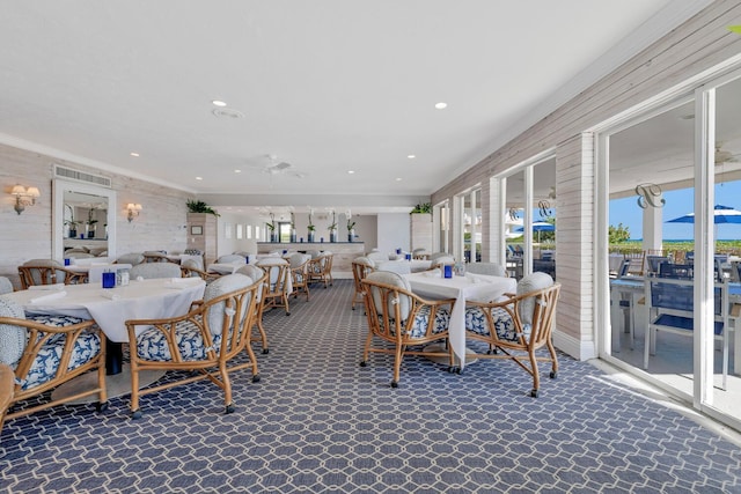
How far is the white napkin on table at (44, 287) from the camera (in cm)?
291.1
